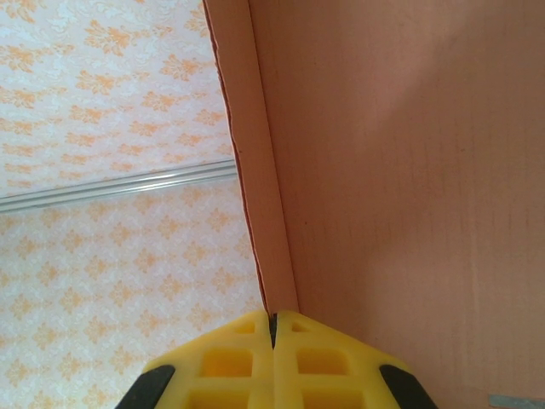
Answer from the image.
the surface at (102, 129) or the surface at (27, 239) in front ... the surface at (102, 129)
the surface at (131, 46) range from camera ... 16.2 inches
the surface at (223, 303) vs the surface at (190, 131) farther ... the surface at (223, 303)
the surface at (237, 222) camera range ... 30.9 inches
